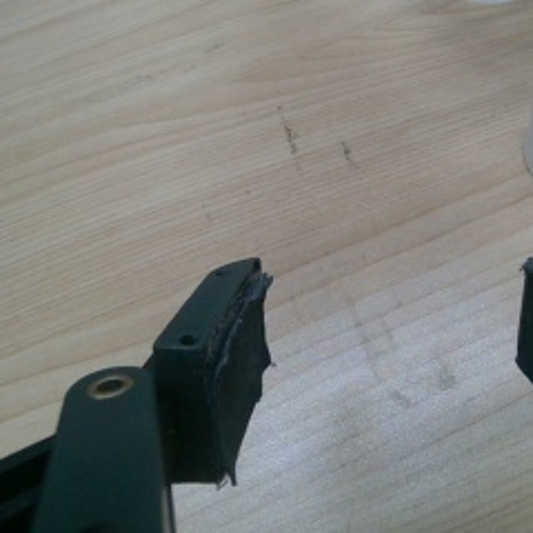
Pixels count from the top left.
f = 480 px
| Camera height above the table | 6.4 inches |
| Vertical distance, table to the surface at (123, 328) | 0.0 inches |
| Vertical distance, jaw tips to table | 2.2 inches |
